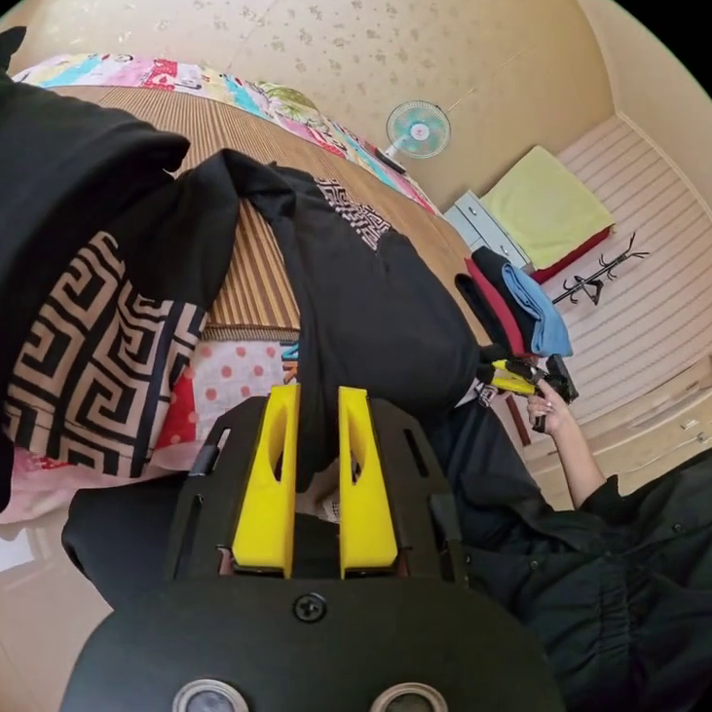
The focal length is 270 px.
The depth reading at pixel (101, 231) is 5.8in.
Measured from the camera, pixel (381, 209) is 34.4in away.
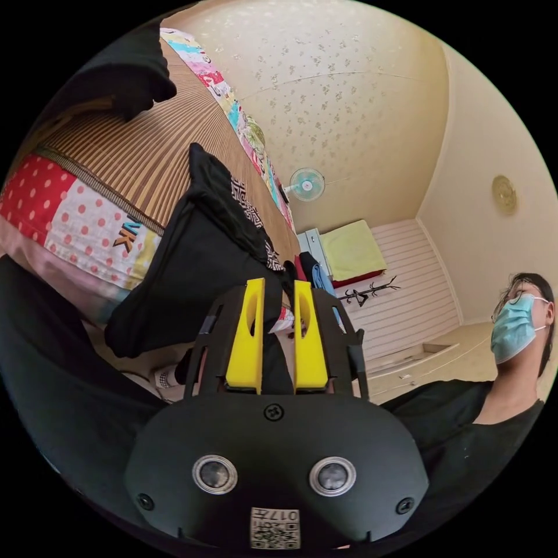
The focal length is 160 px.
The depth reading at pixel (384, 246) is 122.5in.
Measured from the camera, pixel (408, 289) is 108.5in away.
